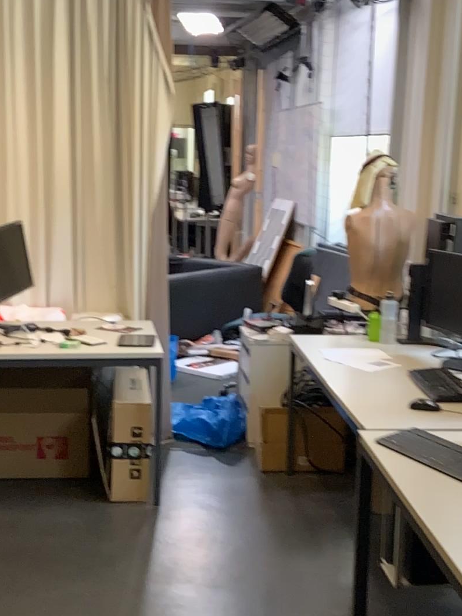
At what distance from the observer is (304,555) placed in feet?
12.7

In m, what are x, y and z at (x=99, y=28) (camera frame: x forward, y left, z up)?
(4.93, 0.70, 1.49)

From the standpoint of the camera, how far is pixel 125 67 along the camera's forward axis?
193 inches

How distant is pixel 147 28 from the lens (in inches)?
191

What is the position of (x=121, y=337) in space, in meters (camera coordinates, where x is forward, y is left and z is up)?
(4.81, 0.57, -0.15)

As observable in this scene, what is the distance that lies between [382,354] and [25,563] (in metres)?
1.83

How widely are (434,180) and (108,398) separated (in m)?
1.97

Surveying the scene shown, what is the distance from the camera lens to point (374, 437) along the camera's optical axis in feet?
9.75

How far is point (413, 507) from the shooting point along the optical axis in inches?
96.4

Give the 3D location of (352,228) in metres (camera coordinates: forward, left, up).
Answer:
(4.90, -0.64, 0.42)

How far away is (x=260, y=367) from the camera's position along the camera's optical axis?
15.9 ft

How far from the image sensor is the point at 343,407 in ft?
11.4

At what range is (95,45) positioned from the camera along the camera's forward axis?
4.95 metres

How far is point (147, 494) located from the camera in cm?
444
